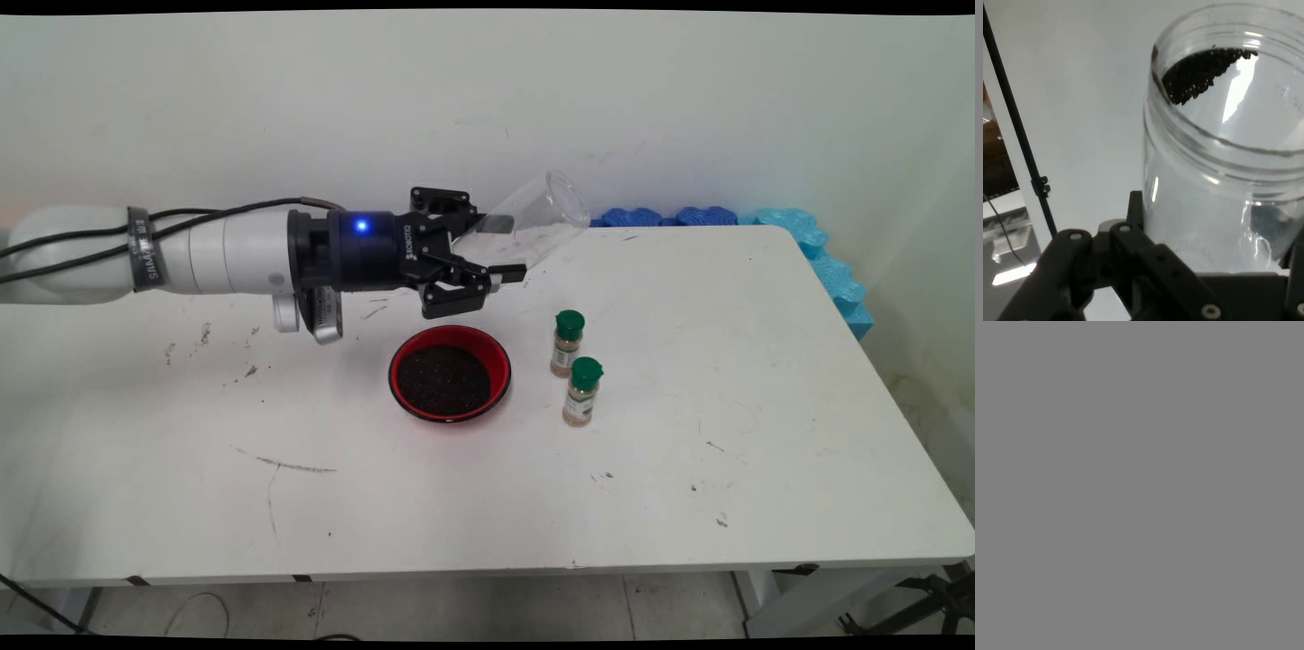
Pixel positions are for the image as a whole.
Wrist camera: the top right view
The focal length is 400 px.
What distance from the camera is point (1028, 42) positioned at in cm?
93.4

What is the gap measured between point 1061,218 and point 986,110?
1.359 ft

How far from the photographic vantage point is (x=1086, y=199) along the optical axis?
41.08 inches

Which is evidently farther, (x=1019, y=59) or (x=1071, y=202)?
(x=1071, y=202)

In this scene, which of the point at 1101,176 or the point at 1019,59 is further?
the point at 1101,176

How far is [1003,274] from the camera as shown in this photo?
2726 millimetres

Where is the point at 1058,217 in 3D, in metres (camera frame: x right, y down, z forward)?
(-0.219, 0.149, 1.048)

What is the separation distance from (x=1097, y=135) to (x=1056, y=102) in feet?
0.415

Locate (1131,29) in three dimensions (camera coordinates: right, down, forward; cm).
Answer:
(-2.7, -30.7, 94.6)

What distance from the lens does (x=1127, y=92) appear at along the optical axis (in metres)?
0.981

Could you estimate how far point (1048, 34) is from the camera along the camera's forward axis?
93.3 cm

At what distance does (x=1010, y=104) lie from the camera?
77.2cm

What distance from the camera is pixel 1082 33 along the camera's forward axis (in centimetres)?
93.7

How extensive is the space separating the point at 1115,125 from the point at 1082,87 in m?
0.121

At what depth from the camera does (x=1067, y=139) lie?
0.998 meters

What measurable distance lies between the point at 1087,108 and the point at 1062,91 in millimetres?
71
